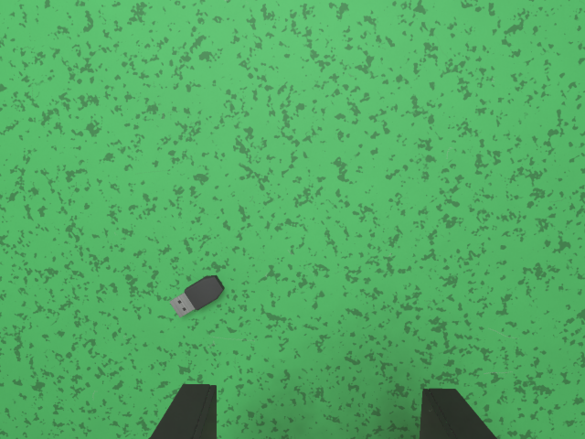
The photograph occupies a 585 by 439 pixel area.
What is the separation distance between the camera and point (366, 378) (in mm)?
285

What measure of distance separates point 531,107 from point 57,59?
274mm

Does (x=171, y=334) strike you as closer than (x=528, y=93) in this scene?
No

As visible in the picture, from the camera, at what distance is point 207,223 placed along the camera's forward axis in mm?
277

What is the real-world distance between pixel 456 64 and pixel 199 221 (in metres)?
0.17

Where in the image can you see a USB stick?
[197, 295]

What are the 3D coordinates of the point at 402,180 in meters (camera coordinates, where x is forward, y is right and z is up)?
(0.267, 0.064, 0.023)

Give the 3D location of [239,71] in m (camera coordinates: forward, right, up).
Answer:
(0.263, -0.030, 0.085)

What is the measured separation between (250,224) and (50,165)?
0.416ft

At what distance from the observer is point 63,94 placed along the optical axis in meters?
0.27

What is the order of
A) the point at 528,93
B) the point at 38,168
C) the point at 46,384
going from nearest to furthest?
the point at 528,93
the point at 38,168
the point at 46,384

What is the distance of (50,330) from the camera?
0.29 metres

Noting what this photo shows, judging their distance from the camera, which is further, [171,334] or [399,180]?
[171,334]

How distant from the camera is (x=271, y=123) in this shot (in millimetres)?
266

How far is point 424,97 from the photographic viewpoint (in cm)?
25.9

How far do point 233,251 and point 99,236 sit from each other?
0.275ft

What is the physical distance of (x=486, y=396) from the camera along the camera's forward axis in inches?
11.14

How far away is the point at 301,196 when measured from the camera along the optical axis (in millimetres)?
271
